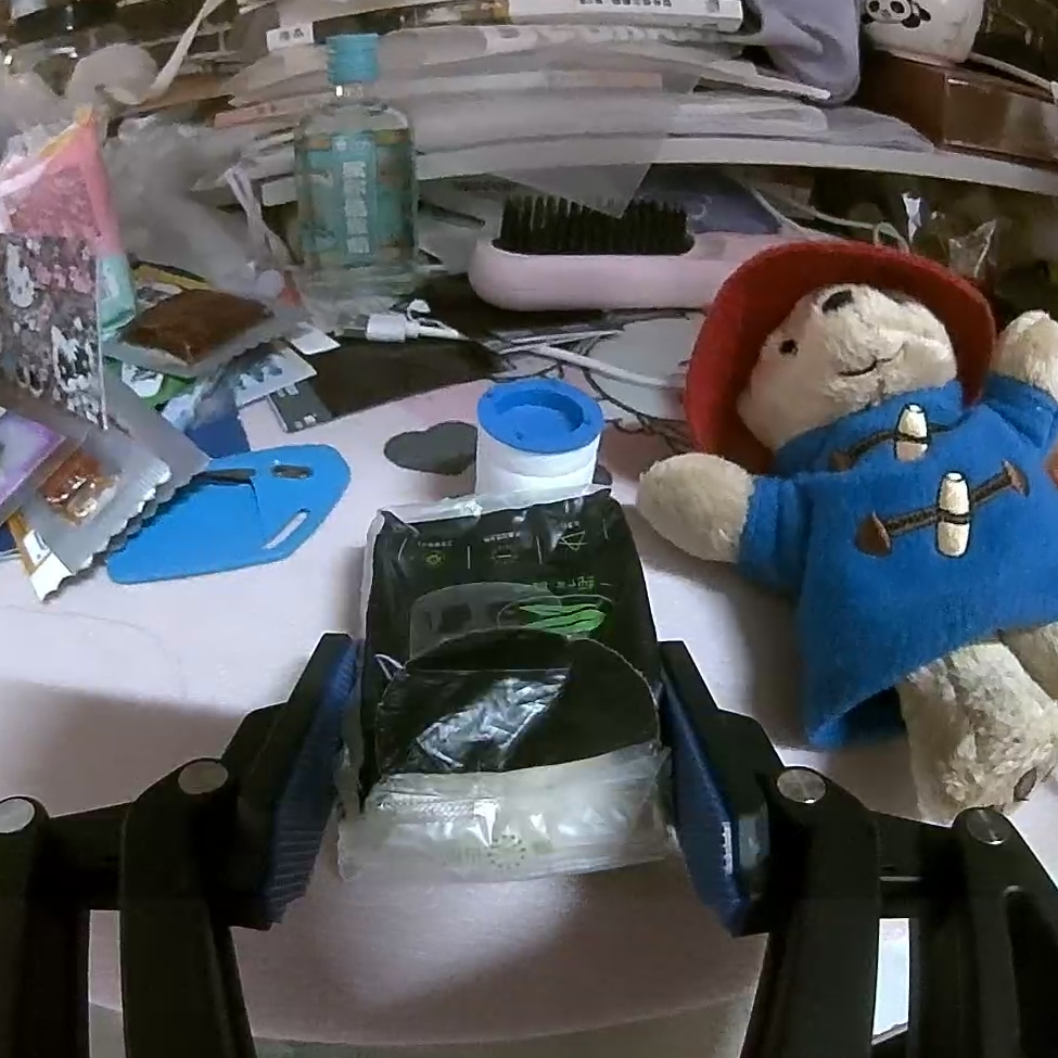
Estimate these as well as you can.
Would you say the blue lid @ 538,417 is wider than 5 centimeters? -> No
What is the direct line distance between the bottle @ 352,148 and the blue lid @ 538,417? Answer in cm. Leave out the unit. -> 16.4
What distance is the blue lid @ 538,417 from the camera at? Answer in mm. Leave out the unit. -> 154
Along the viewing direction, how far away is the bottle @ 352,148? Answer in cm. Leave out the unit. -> 24.2
